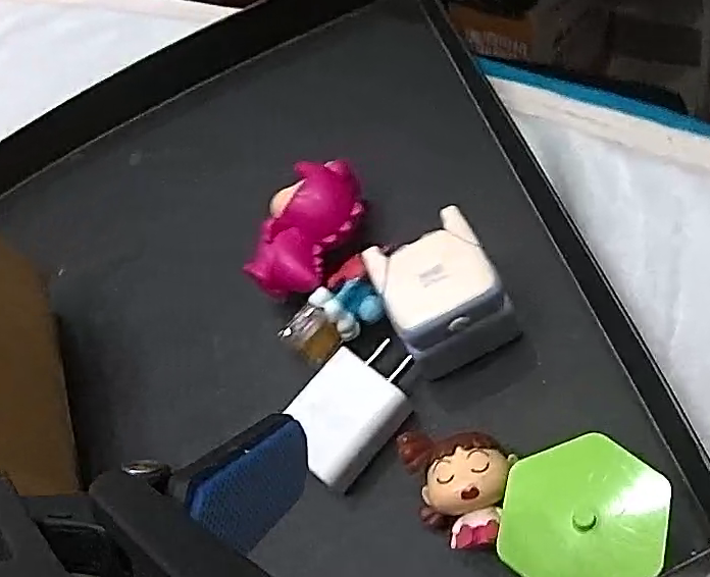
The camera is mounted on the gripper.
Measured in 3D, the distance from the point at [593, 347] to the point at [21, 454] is 23.0 cm.
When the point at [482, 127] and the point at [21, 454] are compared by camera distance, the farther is the point at [482, 127].
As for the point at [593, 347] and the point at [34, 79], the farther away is the point at [34, 79].
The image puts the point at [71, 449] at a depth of 31.1 cm.
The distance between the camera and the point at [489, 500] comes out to 24.8 cm.
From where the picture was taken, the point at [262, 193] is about 36.9 cm away.
